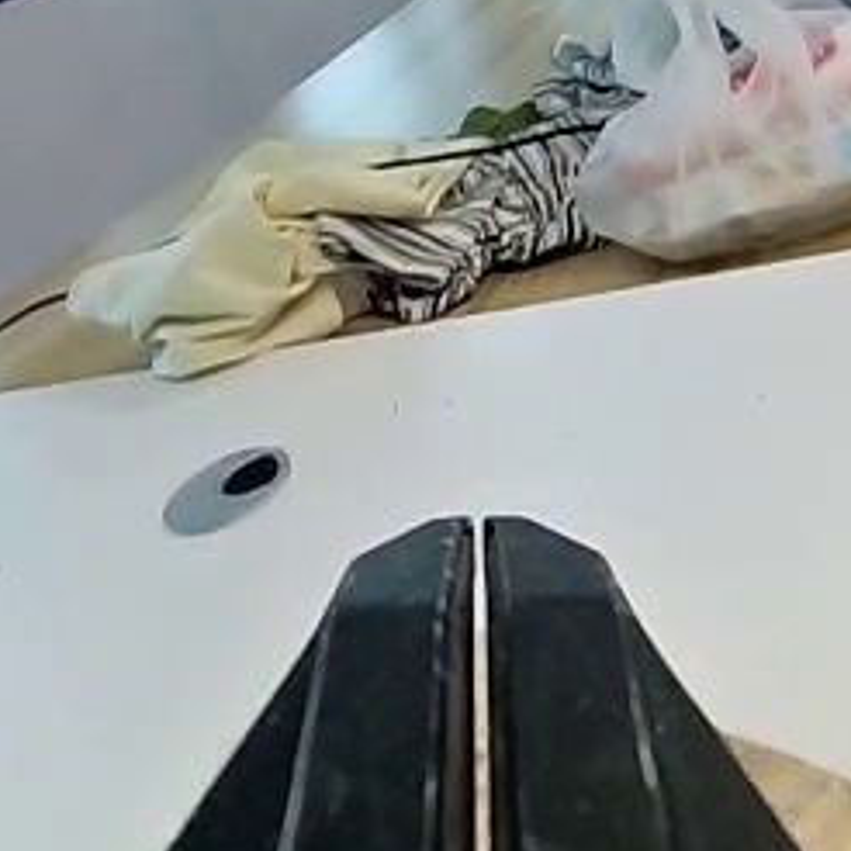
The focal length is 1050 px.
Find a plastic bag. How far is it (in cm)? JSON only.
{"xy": [790, 122], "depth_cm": 47.3}
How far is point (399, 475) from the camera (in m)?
0.405
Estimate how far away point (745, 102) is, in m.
0.474
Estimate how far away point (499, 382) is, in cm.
43.9
